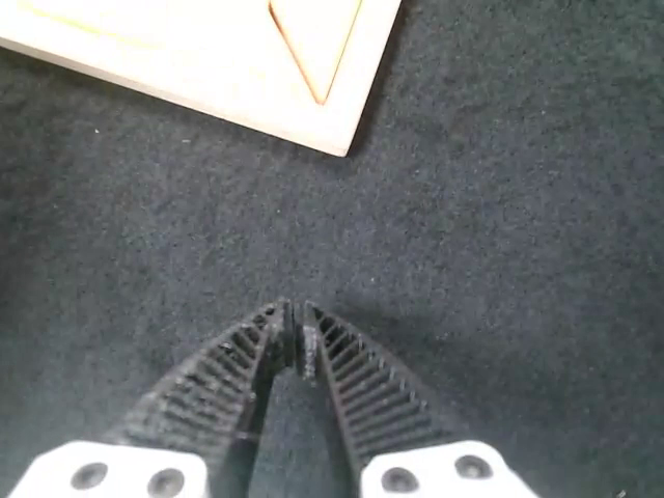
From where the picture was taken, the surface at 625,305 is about 132 millimetres away.
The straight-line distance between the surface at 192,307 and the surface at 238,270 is 17 millimetres.
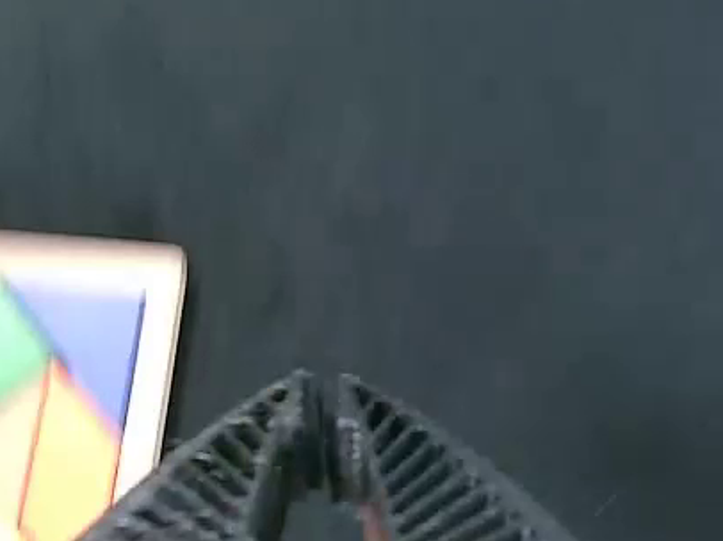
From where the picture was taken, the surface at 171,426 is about 269 millimetres away.
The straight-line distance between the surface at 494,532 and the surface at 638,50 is 315 millimetres.
